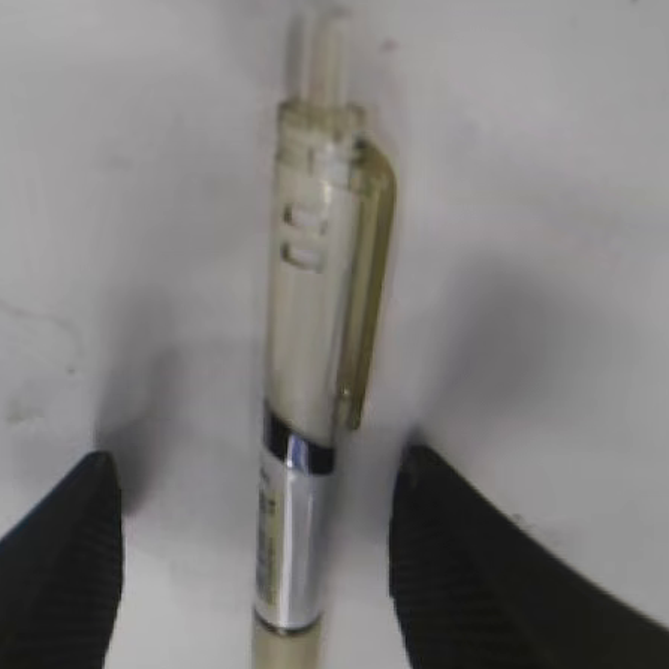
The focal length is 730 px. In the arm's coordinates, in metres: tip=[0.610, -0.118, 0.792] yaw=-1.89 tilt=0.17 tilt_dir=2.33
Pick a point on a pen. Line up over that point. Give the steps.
Pen: at (304, 437)
Spot straight below the gripper: (251, 471)
Offset right in the image ≈ 0.008 m
Offset up in the image ≈ 0.017 m
Image right, in the arm's axes = (cos(yaw), sin(yaw)) = (cos(-1.89), sin(-1.89)) = (-0.314, -0.949)
Image up, in the arm's axes = (-sin(yaw), cos(yaw)) = (0.949, -0.314)
Move = offset right × image right + offset up × image up = 0.008 × (-0.314, -0.949) + 0.017 × (0.949, -0.314) = (0.014, -0.013) m
Goal = tip + move = (0.610, -0.118) + (0.014, -0.013) = (0.624, -0.131) m
Length of the move = √(0.014² + (-0.013)²) = 0.019 m
Already lined up (within 0.02 m)? 0.019 < 0.02, so yes
